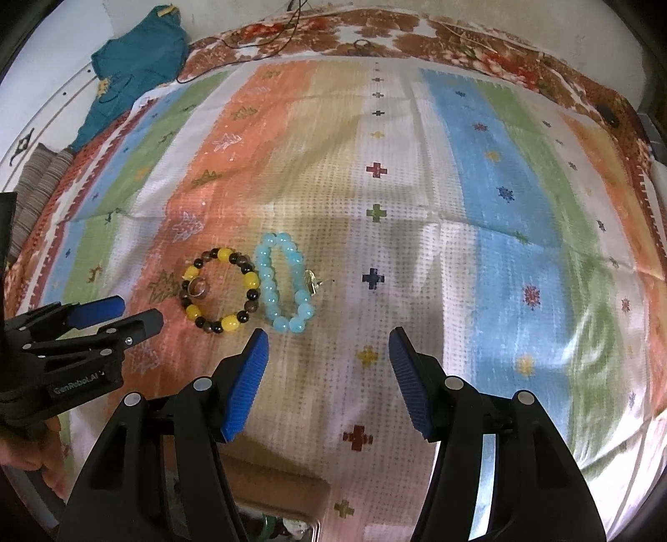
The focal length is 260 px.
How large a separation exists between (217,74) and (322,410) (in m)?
0.637

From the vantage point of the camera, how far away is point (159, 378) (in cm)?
16.7

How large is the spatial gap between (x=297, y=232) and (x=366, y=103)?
8.77 inches

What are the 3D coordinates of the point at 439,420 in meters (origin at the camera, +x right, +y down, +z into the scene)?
(0.033, 0.045, 0.065)

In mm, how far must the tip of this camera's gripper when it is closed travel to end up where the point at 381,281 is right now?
74

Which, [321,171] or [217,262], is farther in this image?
[321,171]

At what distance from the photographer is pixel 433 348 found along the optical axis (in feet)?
0.532

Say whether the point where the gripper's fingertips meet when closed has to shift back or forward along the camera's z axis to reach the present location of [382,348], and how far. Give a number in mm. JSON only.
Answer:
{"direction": "forward", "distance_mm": 39}

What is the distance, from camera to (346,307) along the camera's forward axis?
183mm

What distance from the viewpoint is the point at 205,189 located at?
24.7 cm

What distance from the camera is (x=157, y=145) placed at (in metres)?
0.304

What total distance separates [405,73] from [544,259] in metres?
0.384

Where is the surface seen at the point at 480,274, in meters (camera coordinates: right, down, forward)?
(0.117, 0.002, 0.179)

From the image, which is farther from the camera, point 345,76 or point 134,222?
point 345,76

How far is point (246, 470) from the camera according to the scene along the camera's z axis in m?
0.136

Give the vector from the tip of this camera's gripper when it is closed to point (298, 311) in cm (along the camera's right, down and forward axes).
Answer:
(-2.6, -0.9, 5.5)

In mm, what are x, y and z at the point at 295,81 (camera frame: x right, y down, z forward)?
(-62, -315, 335)

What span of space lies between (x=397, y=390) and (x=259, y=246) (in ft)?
0.513

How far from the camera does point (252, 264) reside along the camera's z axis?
20.6 cm

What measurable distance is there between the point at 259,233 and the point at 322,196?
64 millimetres

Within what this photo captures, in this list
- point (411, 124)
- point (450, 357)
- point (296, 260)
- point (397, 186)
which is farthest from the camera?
point (411, 124)

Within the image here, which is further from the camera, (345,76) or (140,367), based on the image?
(345,76)

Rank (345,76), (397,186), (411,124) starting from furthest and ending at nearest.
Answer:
(345,76)
(411,124)
(397,186)

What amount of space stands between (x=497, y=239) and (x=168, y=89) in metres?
0.764

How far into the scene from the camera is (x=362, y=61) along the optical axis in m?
0.370

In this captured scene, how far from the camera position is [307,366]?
16.9cm

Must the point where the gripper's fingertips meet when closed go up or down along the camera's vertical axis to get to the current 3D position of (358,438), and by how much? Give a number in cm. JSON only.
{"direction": "down", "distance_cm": 7.4}
